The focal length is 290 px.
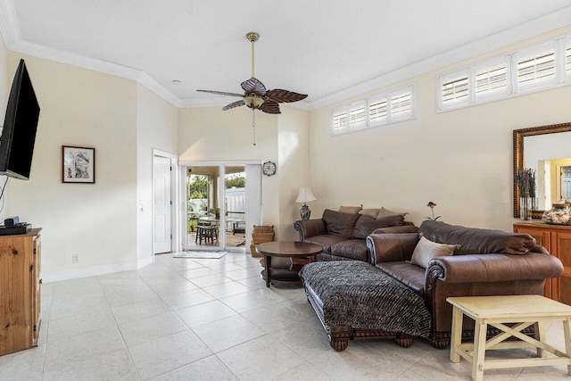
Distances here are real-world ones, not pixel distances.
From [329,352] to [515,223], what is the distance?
8.91ft

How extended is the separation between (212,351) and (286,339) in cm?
63

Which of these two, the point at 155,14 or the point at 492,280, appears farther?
the point at 155,14

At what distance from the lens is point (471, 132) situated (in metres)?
3.99

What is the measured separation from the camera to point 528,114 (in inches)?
138

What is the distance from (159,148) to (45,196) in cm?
196

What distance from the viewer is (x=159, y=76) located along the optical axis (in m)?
4.92

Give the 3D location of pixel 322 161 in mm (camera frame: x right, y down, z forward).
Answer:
(809, -643, 6277)

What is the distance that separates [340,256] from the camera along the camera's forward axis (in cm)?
439

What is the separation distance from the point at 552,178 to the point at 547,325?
5.36 feet

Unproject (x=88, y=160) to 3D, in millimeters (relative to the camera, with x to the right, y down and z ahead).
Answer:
(-3001, -463, 4383)

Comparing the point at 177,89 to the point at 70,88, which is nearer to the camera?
the point at 70,88

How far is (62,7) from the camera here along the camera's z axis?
3.09 metres

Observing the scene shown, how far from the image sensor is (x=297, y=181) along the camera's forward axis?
6.39 m

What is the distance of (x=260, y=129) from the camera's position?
613cm

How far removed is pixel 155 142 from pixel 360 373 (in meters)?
5.01

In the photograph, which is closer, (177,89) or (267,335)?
(267,335)

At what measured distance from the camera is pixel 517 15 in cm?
328

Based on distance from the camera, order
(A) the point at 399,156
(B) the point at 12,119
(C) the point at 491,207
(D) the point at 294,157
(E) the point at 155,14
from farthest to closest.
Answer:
1. (D) the point at 294,157
2. (A) the point at 399,156
3. (C) the point at 491,207
4. (E) the point at 155,14
5. (B) the point at 12,119

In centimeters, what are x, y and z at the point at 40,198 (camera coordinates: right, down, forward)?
(-341, 11, 400)

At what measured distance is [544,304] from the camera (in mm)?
2051

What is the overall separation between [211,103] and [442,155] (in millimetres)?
4549

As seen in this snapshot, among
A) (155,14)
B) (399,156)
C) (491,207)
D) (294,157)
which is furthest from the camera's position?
(294,157)
